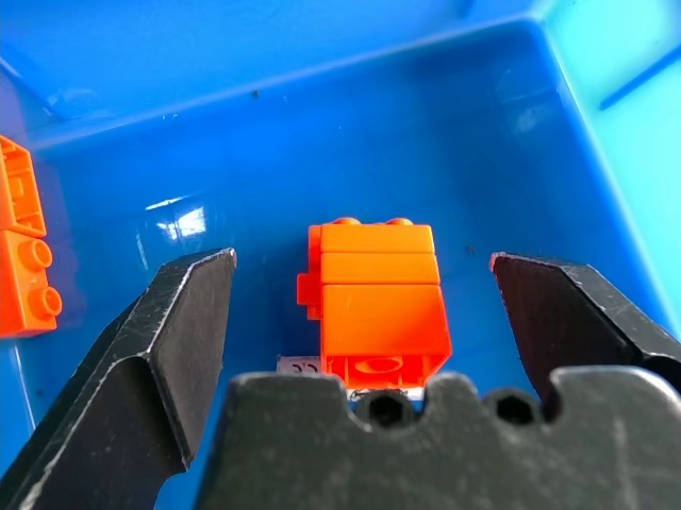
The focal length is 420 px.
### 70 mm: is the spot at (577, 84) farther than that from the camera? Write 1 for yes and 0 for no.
1

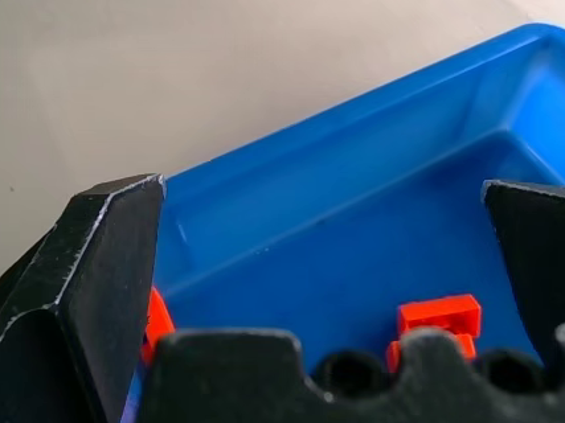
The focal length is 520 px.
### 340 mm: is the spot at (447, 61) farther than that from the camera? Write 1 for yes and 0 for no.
0

